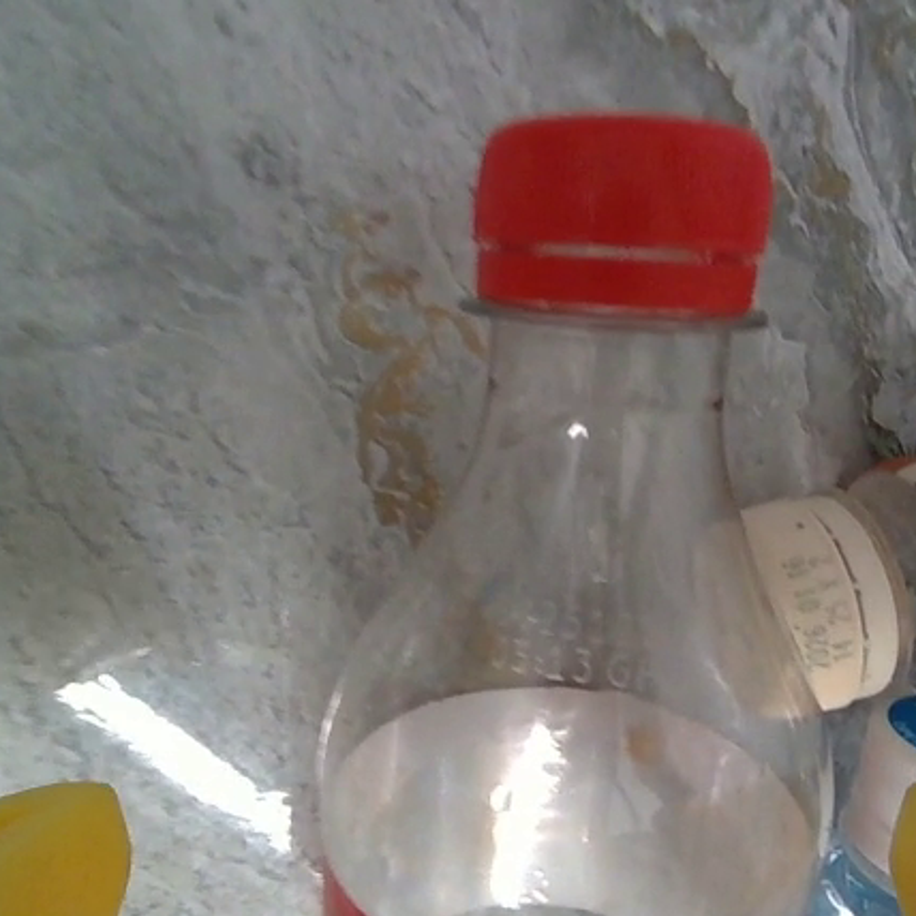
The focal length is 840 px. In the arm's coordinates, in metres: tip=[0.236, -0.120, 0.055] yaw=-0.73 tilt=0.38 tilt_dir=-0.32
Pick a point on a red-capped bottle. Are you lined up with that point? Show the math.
Red-capped bottle: at (574, 769)
Spot straight below the gripper: (508, 830)
Gap right in the image: about 0.005 m
Gap up in the image: about 0.009 m
Image right, in the arm's axes = (cos(yaw), sin(yaw)) = (cos(-0.73), sin(-0.73)) = (0.745, -0.667)
Image up, in the arm's axes = (-sin(yaw), cos(yaw)) = (0.667, 0.745)
Move = gap right * image right + gap up * image up = 0.005 * (0.745, -0.667) + 0.009 * (0.667, 0.745) = (0.010, 0.003) m
Target = tip + move = (0.236, -0.120) + (0.010, 0.003) = (0.246, -0.117) m
Distance to move = sqrt(0.010^2 + 0.003^2) = 0.010 m
Lined up (within 0.02 m)? 0.010 < 0.02, so yes
